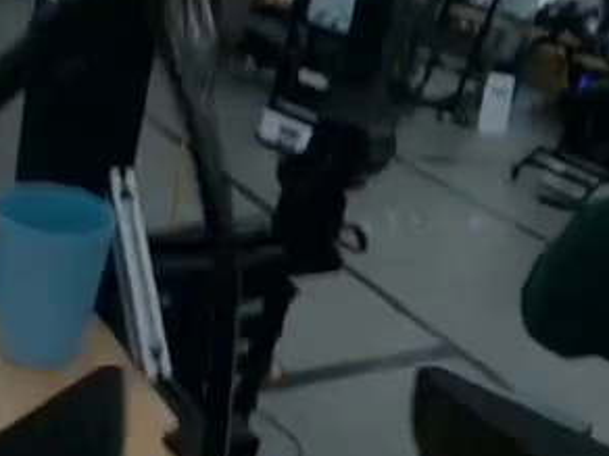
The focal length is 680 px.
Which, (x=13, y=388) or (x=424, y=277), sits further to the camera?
(x=424, y=277)

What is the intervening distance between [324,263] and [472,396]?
0.630m

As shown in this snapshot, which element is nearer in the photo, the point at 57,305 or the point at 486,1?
the point at 57,305

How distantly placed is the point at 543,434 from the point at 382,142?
1.969ft

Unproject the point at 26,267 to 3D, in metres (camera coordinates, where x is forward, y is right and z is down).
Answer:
(0.397, -0.171, 0.024)

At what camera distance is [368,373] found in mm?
2322

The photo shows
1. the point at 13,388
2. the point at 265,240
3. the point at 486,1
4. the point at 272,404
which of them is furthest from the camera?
the point at 486,1

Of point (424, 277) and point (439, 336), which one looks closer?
point (439, 336)

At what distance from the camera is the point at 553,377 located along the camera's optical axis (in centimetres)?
264.5

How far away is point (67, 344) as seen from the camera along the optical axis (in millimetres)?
442

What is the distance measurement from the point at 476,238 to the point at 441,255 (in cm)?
49.7

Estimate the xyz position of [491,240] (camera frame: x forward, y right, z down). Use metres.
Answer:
(3.998, 1.042, 0.081)

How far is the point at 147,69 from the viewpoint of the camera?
47.3cm

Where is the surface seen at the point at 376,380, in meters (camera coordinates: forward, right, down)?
(2.293, 0.237, 0.516)

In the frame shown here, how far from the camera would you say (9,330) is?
1.381 feet

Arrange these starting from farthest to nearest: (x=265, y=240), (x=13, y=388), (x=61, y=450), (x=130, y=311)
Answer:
(x=265, y=240), (x=130, y=311), (x=13, y=388), (x=61, y=450)

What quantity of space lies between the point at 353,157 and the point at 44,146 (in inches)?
11.60

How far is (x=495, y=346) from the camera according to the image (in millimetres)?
2752

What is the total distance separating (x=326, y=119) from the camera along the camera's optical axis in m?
0.650

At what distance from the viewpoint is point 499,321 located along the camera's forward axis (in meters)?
2.976

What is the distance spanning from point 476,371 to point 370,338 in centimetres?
39.7

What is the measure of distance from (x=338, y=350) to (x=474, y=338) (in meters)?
0.654

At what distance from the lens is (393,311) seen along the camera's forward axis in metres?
2.855
